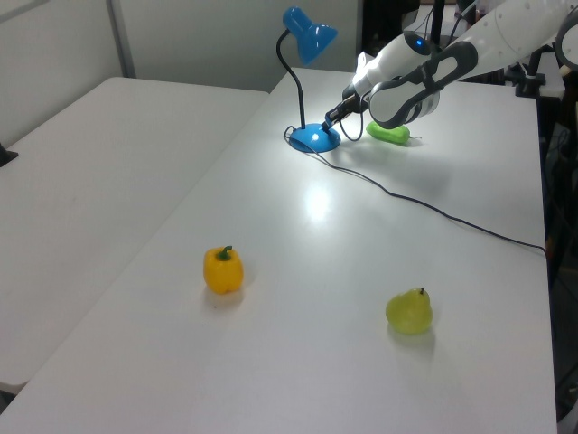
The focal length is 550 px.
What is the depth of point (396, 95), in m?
1.144
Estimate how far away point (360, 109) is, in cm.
135.2
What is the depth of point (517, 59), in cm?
104.6
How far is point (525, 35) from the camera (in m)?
0.993
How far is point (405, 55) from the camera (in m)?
1.189
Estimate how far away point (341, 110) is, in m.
1.370
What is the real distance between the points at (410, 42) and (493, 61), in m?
0.208
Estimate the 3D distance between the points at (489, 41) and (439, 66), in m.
0.099
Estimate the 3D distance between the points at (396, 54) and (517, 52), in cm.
26.5
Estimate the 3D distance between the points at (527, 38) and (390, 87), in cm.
27.4
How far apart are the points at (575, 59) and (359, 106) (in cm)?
52.6
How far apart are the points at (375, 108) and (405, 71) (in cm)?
12.2
